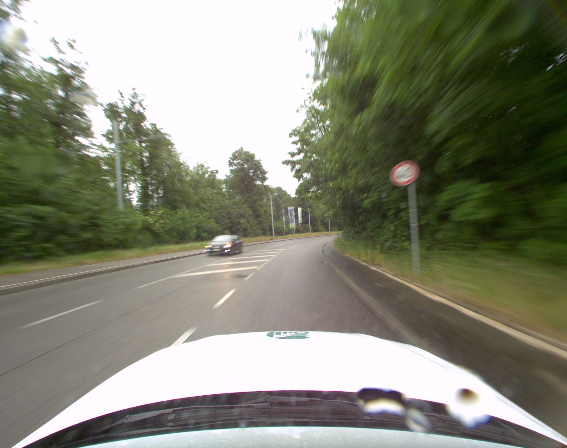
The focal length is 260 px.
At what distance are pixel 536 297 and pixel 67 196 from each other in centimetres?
1885

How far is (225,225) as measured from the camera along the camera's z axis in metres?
40.5

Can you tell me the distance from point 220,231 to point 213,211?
3.54 metres

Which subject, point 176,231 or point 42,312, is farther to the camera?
point 176,231

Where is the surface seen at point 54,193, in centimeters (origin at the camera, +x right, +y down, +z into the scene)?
(-1181, -152, 1342)

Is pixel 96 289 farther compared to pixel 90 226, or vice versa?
pixel 90 226

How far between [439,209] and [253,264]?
8.17 metres

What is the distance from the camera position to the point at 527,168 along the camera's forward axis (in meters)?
5.43

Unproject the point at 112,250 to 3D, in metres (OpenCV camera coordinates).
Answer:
(-11.46, 1.79, 17.29)

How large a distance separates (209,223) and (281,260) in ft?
74.6

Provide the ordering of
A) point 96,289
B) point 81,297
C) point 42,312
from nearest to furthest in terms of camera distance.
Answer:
point 42,312 < point 81,297 < point 96,289

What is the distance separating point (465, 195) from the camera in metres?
6.09

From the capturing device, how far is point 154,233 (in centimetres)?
2942

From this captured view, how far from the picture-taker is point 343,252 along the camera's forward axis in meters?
16.8

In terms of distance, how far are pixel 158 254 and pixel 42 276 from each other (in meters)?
10.1

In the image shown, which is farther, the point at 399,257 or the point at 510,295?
the point at 399,257

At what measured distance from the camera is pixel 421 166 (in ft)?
31.4

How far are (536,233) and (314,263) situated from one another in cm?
833

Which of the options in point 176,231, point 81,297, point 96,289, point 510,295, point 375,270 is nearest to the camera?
point 510,295

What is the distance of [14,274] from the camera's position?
32.0 feet

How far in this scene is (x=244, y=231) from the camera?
46.7 metres

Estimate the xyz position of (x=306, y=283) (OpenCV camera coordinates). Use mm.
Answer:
(701, 1796, 7838)

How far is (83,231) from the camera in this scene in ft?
53.5
